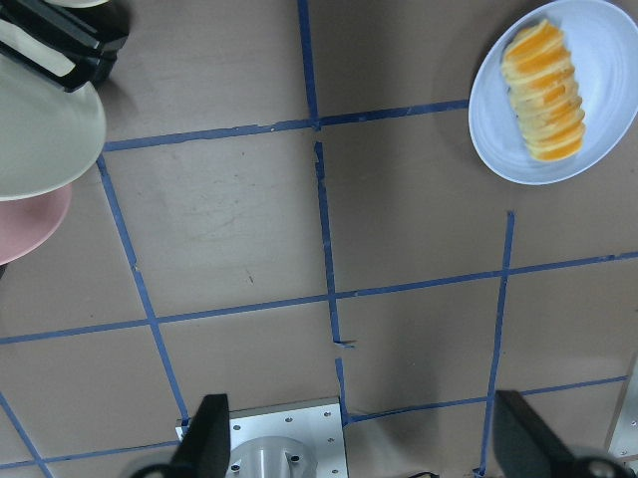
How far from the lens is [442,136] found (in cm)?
53.4

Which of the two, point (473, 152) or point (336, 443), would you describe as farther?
point (336, 443)

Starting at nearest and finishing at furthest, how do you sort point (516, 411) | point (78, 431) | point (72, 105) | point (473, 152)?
point (516, 411) → point (72, 105) → point (473, 152) → point (78, 431)

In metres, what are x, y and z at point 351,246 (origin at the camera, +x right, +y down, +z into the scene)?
(0.038, 0.007, 0.589)

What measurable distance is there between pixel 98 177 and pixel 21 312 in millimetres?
220

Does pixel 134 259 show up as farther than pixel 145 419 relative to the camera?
No

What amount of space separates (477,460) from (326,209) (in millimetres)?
573

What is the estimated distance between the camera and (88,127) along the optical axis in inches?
17.12

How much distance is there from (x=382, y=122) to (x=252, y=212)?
18.3 centimetres

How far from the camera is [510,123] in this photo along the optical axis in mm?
530

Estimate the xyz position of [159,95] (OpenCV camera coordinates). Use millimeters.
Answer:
(-169, -151, 479)

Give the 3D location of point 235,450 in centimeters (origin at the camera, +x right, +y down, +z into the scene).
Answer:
(-13.5, 33.1, 72.8)

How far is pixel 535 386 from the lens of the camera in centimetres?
74.8

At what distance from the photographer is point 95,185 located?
51.8cm

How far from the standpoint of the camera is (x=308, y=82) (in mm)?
488

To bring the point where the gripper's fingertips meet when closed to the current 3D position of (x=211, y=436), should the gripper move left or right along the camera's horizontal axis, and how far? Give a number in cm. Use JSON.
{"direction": "left", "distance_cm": 4.2}

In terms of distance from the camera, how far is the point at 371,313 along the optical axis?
64.2 cm

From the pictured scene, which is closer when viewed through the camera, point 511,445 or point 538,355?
point 511,445

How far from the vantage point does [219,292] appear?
601 millimetres

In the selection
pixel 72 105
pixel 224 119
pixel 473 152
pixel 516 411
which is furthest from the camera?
pixel 473 152

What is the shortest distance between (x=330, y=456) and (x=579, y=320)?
0.447m

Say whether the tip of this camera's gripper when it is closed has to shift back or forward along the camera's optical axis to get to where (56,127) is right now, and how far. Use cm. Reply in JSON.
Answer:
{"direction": "forward", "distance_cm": 26.8}

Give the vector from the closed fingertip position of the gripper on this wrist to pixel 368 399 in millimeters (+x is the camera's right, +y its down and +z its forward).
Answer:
(60, 191, 562)

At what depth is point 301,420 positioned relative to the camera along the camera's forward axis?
0.718 m

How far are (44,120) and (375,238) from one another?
1.239 ft

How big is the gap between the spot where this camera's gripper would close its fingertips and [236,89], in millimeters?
403

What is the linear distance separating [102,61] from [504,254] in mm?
523
